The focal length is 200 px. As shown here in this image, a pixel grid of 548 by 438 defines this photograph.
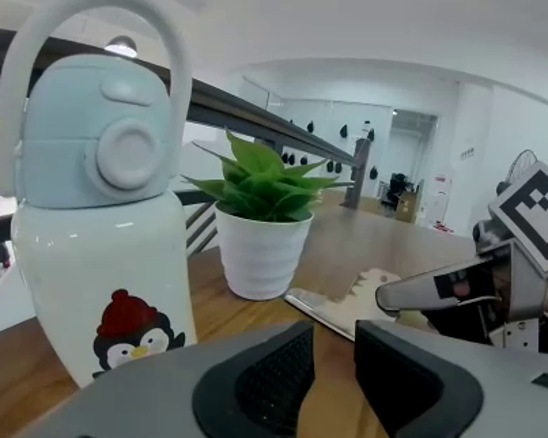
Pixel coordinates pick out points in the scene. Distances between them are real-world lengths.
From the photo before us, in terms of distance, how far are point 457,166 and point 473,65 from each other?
54.64 inches

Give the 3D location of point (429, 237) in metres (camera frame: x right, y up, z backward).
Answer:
(0.484, -0.061, -0.524)

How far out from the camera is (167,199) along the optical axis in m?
0.093

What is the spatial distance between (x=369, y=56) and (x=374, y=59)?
73 mm

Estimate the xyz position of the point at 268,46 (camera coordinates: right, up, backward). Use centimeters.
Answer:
(-21.1, 231.7, -236.3)

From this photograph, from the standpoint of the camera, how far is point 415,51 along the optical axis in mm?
1395

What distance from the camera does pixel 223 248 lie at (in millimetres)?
221

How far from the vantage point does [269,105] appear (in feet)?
14.296

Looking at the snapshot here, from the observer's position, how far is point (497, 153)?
1.150 metres

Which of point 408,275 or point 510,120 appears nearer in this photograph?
point 408,275

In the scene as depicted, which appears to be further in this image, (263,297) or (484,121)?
(484,121)

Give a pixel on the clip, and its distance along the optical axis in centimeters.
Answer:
[324, 314], 19.8 centimeters

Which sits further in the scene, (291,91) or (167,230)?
(291,91)

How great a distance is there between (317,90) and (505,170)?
3689mm

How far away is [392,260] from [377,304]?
0.771ft

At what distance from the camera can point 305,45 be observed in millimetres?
2070

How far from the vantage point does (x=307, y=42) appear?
204.7 cm

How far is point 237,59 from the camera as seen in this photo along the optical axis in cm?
268.5
